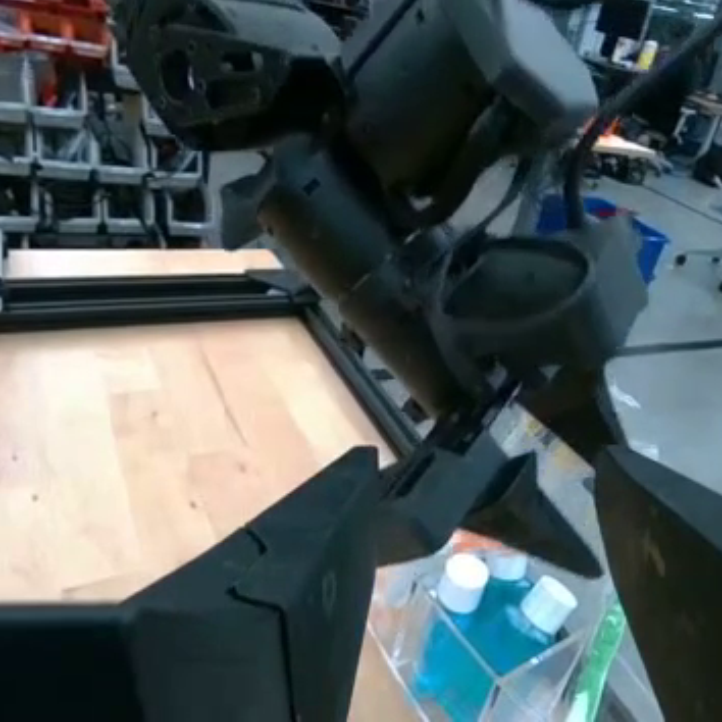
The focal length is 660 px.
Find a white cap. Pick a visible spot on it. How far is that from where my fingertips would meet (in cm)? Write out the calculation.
Where the fingertips would meet: at (487, 471), depth ≈ 10.9 cm
White cap: at (463, 582), depth ≈ 32.7 cm
Forward = object depth − fingertip depth = 32.7 − 10.9 = 21.8 cm
Right of the fingertips ≈ 1.0 cm
Down from the fingertips ≈ 9.2 cm
Distance = √(forward² + right² + down²) = √(21.8² + 1.0² + 9.2²) = 23.7 cm
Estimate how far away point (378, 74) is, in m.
0.220
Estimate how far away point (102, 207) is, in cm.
208.0
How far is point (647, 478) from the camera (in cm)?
9.0
